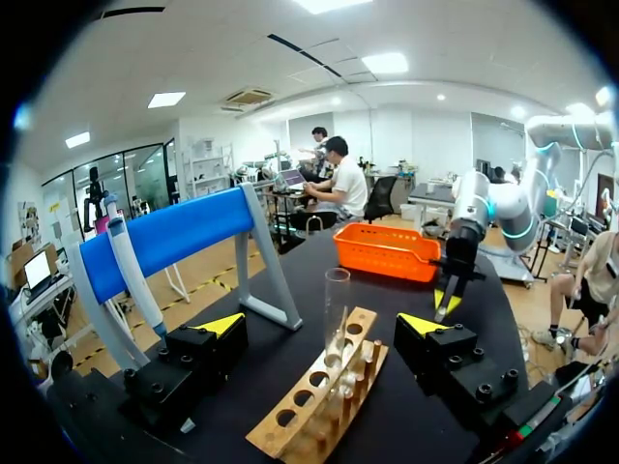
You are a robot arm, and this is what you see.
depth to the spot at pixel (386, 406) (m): 0.21
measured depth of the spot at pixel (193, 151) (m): 3.64
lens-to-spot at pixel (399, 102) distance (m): 3.80
